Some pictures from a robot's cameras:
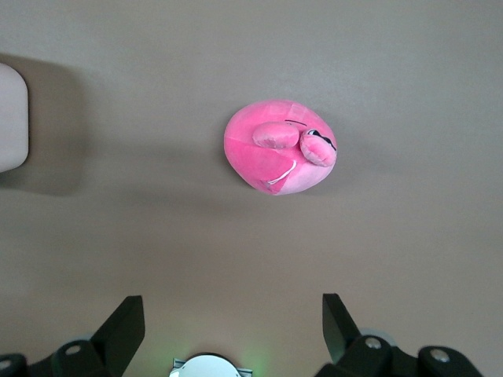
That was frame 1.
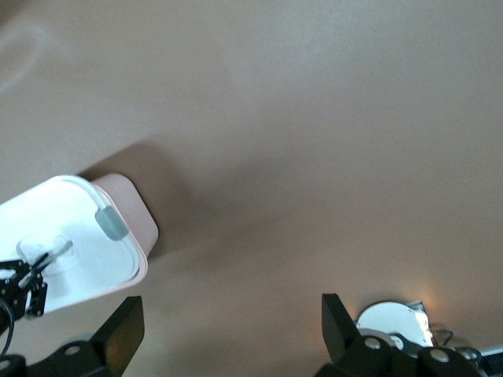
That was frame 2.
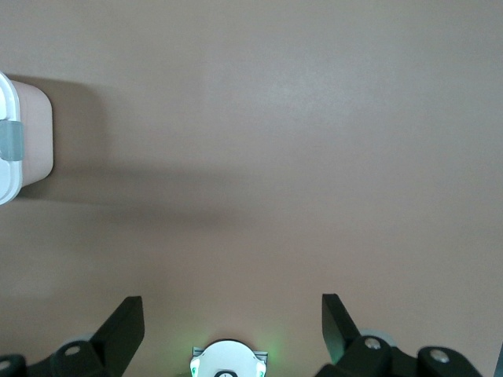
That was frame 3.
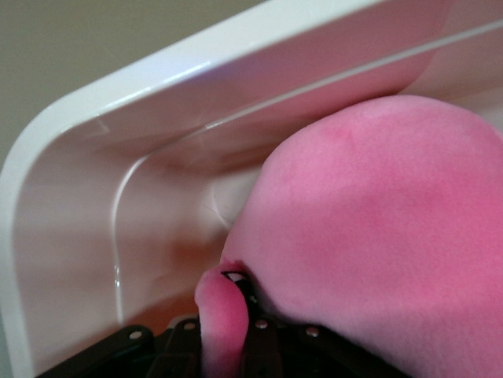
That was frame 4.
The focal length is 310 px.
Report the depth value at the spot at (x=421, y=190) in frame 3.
26.3 in, roughly.

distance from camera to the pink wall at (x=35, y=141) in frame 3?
Somewhere near 22.0 in.

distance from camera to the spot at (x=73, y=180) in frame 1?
The depth is 24.1 in.

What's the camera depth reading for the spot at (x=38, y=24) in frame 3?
Approximately 23.3 in.

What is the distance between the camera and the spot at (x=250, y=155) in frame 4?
Approximately 7.8 in.

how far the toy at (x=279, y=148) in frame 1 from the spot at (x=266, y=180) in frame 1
That's roughly 2.4 in.

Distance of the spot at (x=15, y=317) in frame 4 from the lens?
Approximately 4.5 in.

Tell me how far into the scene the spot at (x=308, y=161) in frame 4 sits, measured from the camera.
The camera is 4.9 in from the spot at (x=308, y=161) in frame 4.

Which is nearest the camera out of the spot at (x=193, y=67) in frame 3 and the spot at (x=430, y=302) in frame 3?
It looks like the spot at (x=193, y=67) in frame 3 is nearer.

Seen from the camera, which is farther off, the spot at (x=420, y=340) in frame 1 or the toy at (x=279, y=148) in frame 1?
That's the spot at (x=420, y=340) in frame 1.

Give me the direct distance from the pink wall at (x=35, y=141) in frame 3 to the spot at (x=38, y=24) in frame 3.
Around 9.4 in, point to point.

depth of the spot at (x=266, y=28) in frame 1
20.8 in from the camera.

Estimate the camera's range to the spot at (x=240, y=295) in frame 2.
It's roughly 30.9 in from the lens.

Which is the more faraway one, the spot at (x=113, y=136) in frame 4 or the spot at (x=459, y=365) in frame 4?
Farther: the spot at (x=113, y=136) in frame 4

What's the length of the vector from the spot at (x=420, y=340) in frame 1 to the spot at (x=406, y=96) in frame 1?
It's about 20.7 in.

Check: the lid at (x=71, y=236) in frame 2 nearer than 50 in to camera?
Yes.

